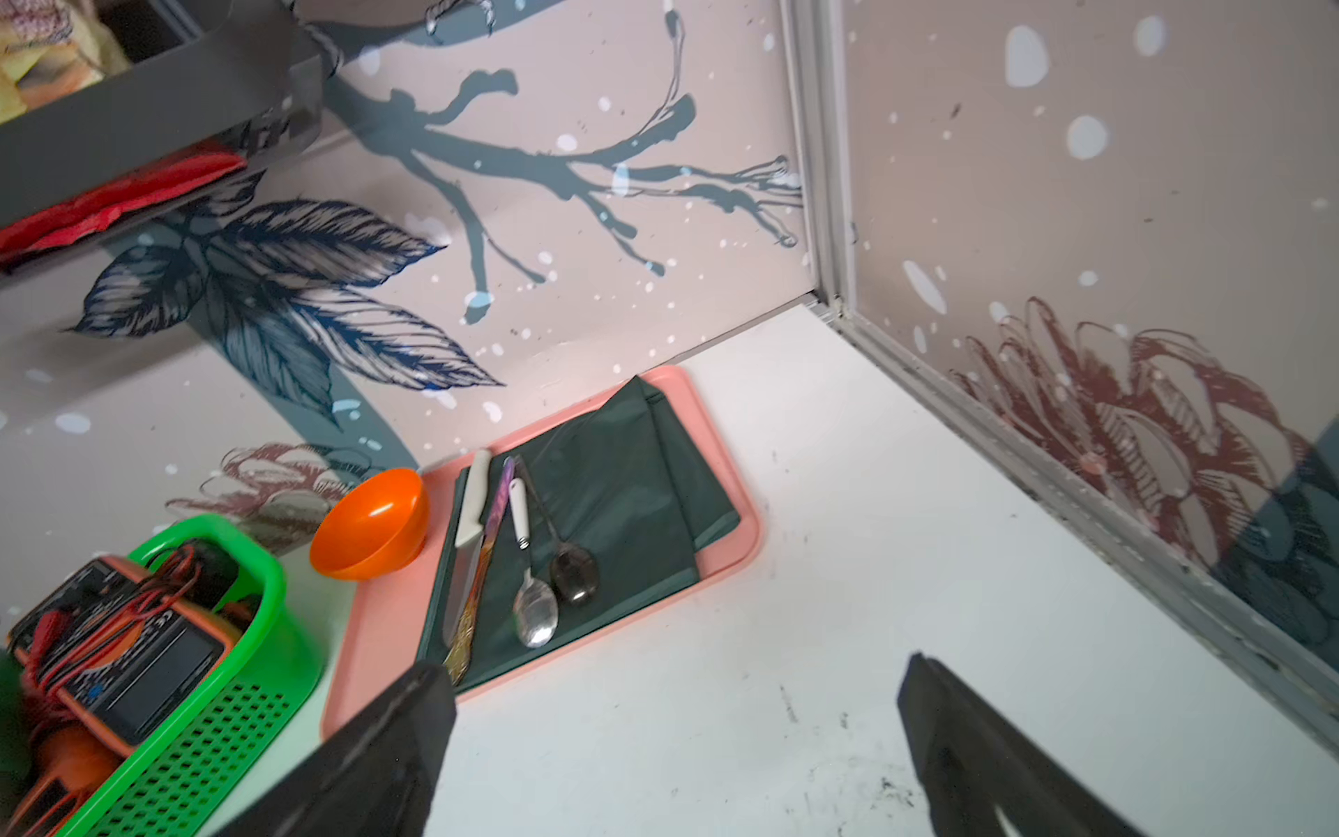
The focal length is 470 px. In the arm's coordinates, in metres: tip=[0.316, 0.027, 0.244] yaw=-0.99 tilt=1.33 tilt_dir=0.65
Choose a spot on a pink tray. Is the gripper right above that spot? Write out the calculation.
Pink tray: pixel (383, 632)
Spot straight below the gripper: below the picture
Error right in the picture: about -0.338 m
Error up in the picture: about 0.156 m
Picture right, in the arm's axes = (cos(yaw), sin(yaw)) = (cos(-0.99), sin(-0.99)) = (0.549, -0.836)
Picture up, in the arm's axes = (-sin(yaw), cos(yaw)) = (0.836, 0.549)
Move = error right * picture right + error up * picture up = -0.338 * (0.549, -0.836) + 0.156 * (0.836, 0.549) = (-0.055, 0.368) m
Goal = tip + move = (0.316, 0.027) + (-0.055, 0.368) = (0.261, 0.395) m
Distance to move = sqrt((-0.055)^2 + 0.368^2) = 0.372 m
Lined up (within 0.02 m)? 0.372 >= 0.02, so no
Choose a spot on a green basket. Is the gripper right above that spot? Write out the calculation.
Green basket: pixel (169, 786)
Spot straight below the gripper: below the picture
Error right in the picture: about -0.407 m
Error up in the picture: about 0.042 m
Picture right, in the arm's axes = (cos(yaw), sin(yaw)) = (cos(-0.99), sin(-0.99)) = (0.549, -0.836)
Picture up, in the arm's axes = (-sin(yaw), cos(yaw)) = (0.836, 0.549)
Move = error right * picture right + error up * picture up = -0.407 * (0.549, -0.836) + 0.042 * (0.836, 0.549) = (-0.188, 0.363) m
Goal = tip + move = (0.316, 0.027) + (-0.188, 0.363) = (0.128, 0.390) m
Distance to move = sqrt((-0.188)^2 + 0.363^2) = 0.409 m
Lined up (within 0.02 m)? 0.409 >= 0.02, so no
